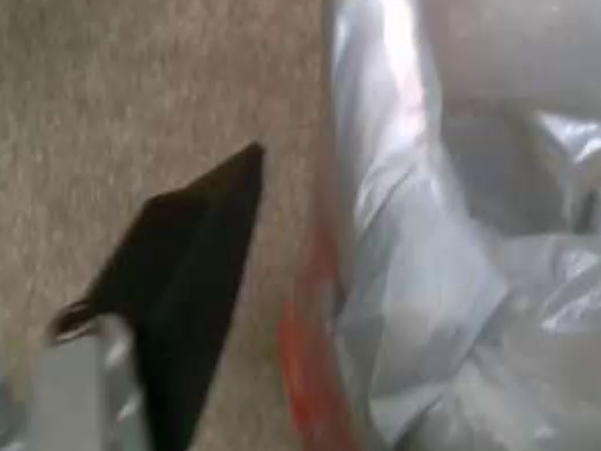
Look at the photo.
Q1. What's the z-distance of the spot at (272, 237) from the camera?
[A] 0.173 m
[B] 0.375 m
A1. [B]

Q2. Where along the depth axis is the spot at (201, 94), counting from the camera?
[A] 0.652 m
[B] 1.779 m
[C] 0.395 m
[D] 1.077 m
A2. [C]

Q3. Does the spot at (299, 136) appear closer to the camera than the spot at (216, 426) in this picture?
[A] Yes
[B] No
A3. [B]

Q4. Depth estimate for the spot at (59, 203), please.
[A] 0.556 m
[B] 0.238 m
[C] 0.363 m
A4. [C]

